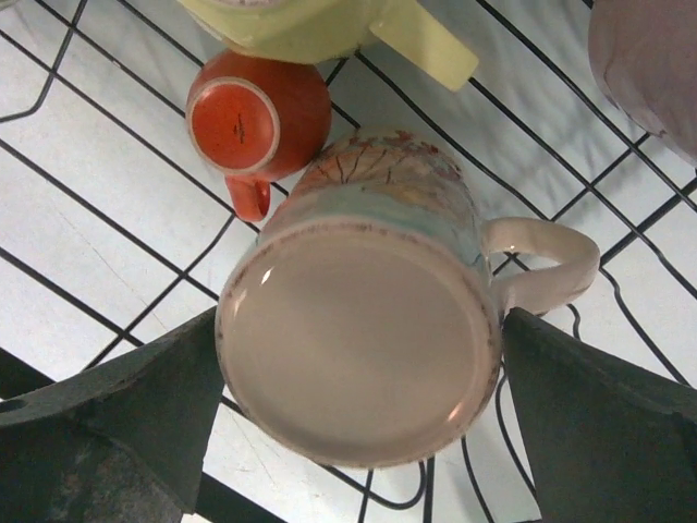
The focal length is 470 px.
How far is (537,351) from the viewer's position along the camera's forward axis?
115 millimetres

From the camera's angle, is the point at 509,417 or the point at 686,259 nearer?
the point at 686,259

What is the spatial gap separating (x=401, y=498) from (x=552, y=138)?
0.983ft

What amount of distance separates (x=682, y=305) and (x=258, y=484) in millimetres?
344

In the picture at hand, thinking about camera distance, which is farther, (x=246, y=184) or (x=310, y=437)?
(x=246, y=184)

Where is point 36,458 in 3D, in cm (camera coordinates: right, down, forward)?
(-4.1, 2.6, 6.3)

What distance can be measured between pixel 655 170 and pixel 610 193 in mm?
23

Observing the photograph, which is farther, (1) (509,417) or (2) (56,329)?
(2) (56,329)

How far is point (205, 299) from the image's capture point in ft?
1.061

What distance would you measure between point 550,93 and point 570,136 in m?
0.025

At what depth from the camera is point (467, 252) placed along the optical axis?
0.385 ft

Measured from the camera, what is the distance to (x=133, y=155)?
28.5 centimetres

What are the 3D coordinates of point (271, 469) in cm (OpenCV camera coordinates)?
(-6.2, 17.0, 38.6)

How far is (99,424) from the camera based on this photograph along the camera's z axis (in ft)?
0.252

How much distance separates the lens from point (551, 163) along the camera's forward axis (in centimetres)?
24.4

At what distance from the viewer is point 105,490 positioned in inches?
3.10

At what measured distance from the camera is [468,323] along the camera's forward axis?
4.40 inches
